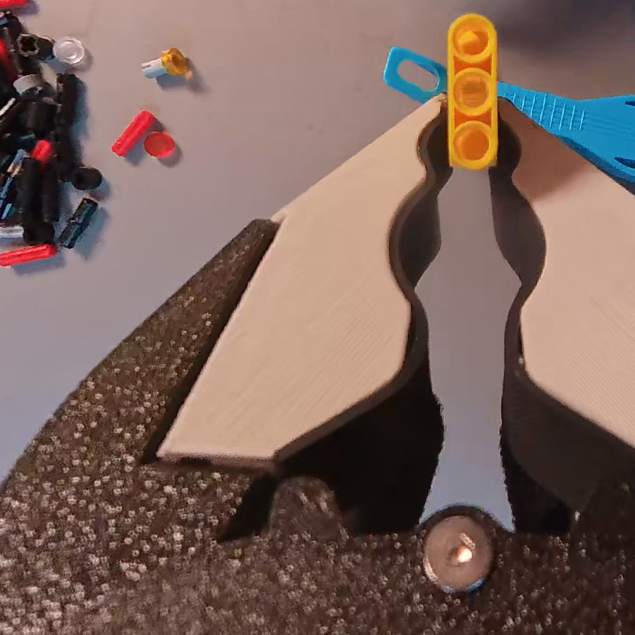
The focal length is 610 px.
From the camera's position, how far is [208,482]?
72 mm

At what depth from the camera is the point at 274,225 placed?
10.0 centimetres

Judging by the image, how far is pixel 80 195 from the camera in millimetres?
214

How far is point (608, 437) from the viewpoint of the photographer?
0.212ft

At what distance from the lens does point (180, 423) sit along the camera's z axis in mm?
77

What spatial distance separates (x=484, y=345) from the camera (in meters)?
0.197

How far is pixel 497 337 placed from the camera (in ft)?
0.640

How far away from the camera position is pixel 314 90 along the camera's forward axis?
187 mm
